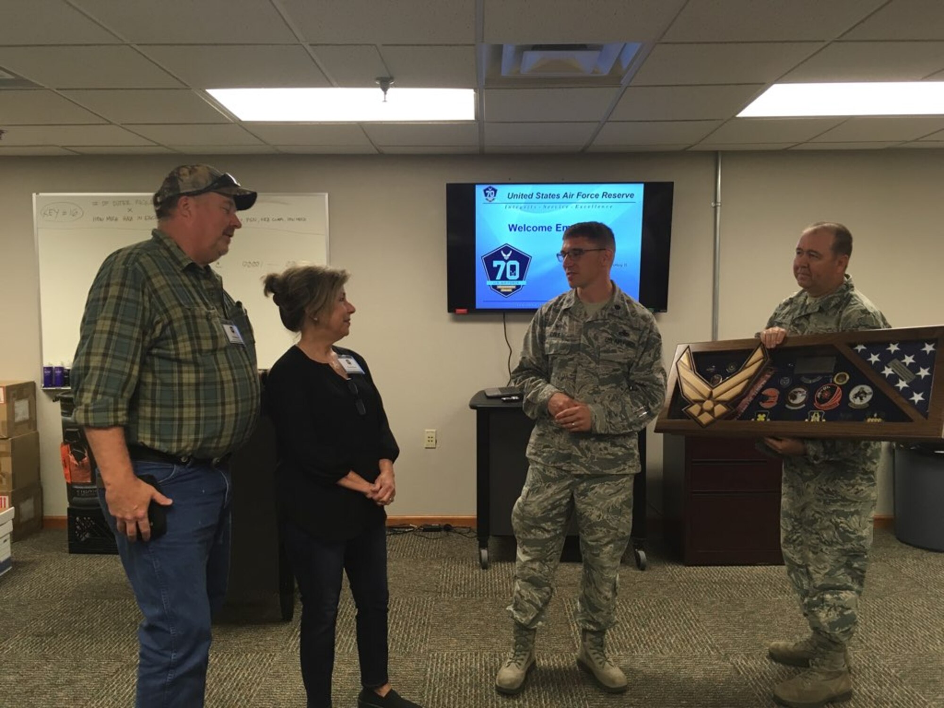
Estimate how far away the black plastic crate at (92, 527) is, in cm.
335.7
